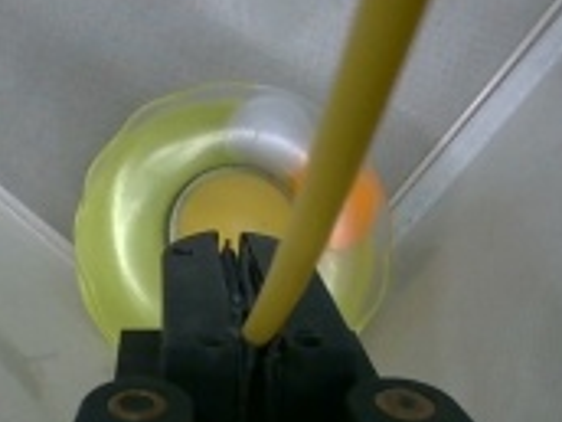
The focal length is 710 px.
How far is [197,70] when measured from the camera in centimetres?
24.9

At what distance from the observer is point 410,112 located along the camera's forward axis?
258 millimetres

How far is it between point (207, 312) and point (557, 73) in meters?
0.193

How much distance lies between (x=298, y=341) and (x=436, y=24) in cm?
19.4

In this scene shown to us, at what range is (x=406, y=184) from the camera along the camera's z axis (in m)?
0.259

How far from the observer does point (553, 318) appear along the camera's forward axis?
141 millimetres

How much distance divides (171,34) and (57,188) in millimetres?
67

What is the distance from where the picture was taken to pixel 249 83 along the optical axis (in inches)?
9.90

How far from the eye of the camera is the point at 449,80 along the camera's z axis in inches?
10.15

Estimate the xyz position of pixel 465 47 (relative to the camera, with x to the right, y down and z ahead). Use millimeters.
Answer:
(61, -55, 258)

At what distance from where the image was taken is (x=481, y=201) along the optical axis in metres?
0.221

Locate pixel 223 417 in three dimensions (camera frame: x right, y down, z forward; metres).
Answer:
(-0.007, 0.024, 0.083)

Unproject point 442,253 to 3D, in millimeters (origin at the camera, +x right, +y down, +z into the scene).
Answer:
(46, 13, 219)

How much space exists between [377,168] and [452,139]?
27mm

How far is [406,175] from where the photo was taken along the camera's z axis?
25.9 cm

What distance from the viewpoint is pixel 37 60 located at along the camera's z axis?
0.797 ft

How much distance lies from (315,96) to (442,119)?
0.145 feet
